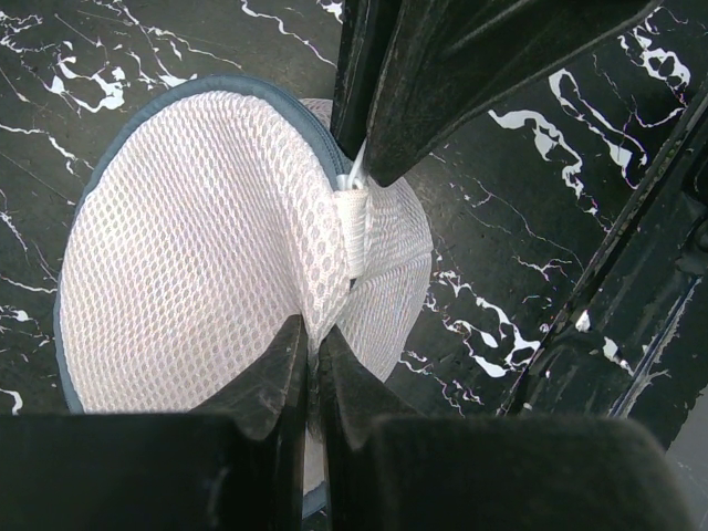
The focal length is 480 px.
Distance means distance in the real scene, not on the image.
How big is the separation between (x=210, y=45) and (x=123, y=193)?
0.138 m

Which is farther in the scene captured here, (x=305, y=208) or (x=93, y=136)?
(x=93, y=136)

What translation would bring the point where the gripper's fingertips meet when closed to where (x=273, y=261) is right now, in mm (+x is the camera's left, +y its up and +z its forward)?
(13, 21, 5)

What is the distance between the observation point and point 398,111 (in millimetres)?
118

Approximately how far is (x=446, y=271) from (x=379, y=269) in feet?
0.537

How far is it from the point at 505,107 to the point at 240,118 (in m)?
0.236

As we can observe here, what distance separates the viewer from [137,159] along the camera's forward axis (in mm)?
181

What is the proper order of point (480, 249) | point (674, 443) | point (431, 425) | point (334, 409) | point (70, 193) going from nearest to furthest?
point (431, 425)
point (334, 409)
point (70, 193)
point (480, 249)
point (674, 443)

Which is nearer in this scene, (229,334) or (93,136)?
(229,334)

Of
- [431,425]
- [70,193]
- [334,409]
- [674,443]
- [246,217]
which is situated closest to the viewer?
[431,425]

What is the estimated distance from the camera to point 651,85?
359mm

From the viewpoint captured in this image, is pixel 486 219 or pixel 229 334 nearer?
pixel 229 334

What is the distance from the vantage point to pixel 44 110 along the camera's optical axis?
0.254 m

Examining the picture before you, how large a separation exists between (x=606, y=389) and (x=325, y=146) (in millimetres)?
316

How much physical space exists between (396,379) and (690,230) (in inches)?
9.89

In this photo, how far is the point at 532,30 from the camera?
121 millimetres

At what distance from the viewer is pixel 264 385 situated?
0.296ft

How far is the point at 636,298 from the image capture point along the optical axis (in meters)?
0.359

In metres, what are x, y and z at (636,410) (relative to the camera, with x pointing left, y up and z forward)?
(-0.204, -0.105, 0.357)

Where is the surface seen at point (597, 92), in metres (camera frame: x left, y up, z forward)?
(-0.171, 0.122, 0.348)

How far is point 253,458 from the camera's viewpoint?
4.4 cm

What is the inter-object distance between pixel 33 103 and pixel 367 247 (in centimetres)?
23.3

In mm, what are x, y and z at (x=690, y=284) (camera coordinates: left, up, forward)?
(-249, -14, 370)

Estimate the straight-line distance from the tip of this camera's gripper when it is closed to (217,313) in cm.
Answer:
4.4

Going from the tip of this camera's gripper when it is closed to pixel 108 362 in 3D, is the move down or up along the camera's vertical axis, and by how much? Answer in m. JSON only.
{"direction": "down", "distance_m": 0.020}

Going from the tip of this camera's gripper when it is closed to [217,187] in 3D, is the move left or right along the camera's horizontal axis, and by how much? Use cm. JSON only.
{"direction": "left", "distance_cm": 3.4}

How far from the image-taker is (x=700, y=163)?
0.367 m
